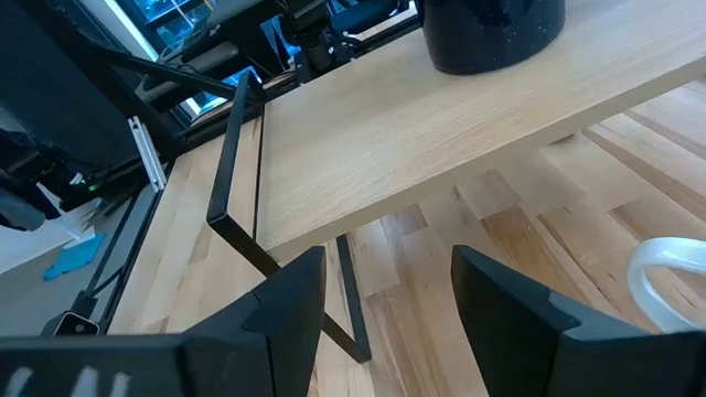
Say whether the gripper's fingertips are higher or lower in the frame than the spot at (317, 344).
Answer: The gripper's fingertips are higher in the frame.
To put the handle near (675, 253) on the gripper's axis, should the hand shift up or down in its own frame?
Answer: Move the gripper down.
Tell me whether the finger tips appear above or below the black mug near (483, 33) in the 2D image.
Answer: The finger tips appear below the black mug near (483, 33) in the 2D image.
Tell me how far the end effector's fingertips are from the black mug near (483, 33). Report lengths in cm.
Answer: Around 16.6 centimetres to the black mug near (483, 33).
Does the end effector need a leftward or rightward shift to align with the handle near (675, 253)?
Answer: Right.
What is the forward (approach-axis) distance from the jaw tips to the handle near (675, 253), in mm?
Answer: About 41 millimetres along the axis.
